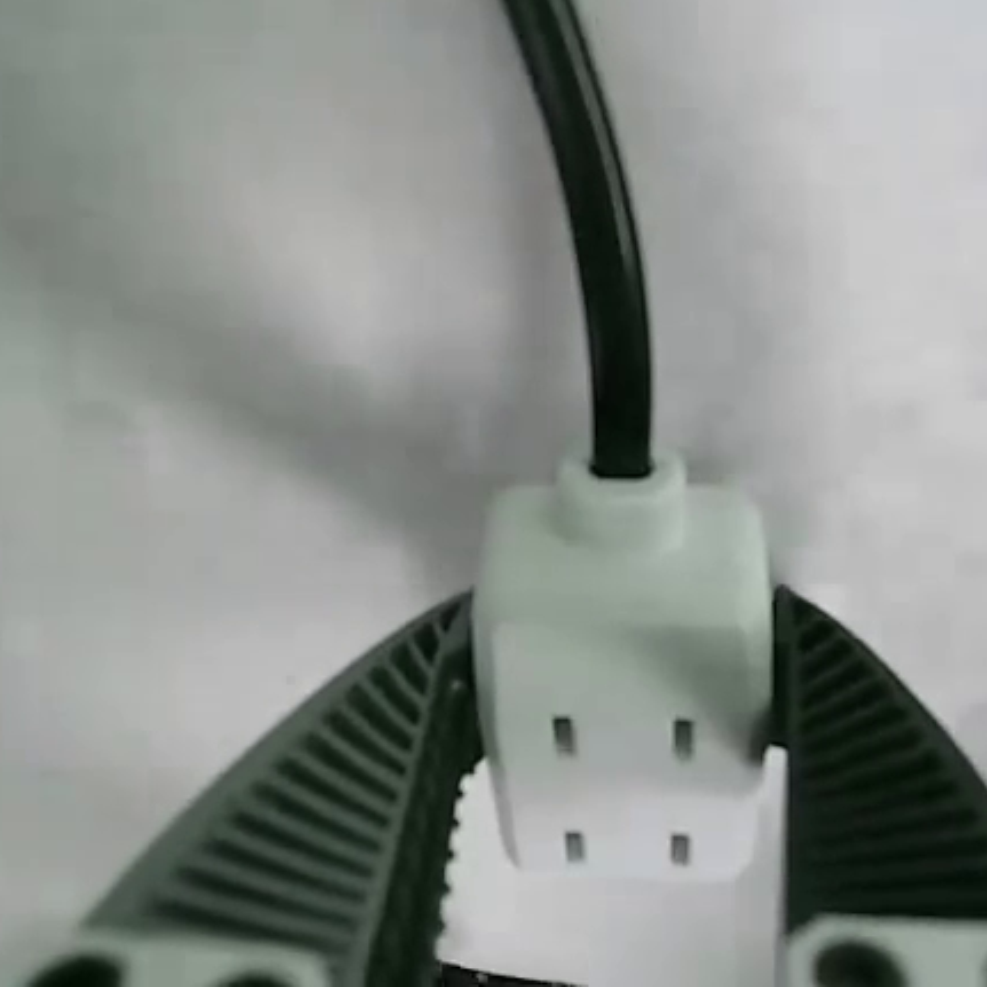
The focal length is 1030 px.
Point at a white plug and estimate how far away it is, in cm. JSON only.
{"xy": [621, 608], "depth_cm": 10.3}
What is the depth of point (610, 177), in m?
0.09
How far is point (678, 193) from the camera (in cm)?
10.1
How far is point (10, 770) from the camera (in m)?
0.19
